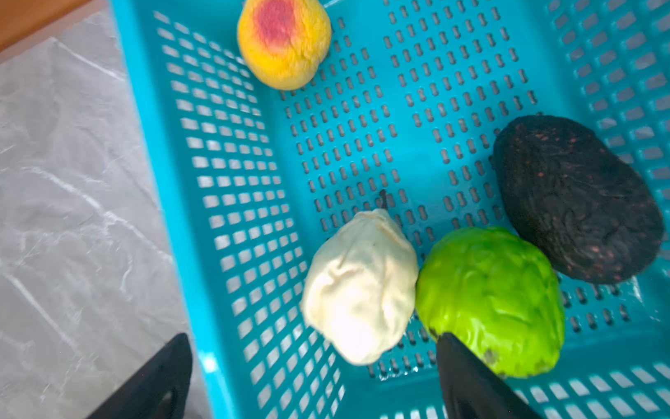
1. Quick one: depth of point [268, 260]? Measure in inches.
6.8 inches
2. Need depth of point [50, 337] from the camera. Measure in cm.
28.1 centimetres
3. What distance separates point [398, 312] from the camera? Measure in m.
0.155 metres
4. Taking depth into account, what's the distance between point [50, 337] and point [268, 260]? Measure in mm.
298 millimetres
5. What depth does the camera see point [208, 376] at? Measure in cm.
12.6 centimetres
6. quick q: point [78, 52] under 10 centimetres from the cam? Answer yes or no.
No
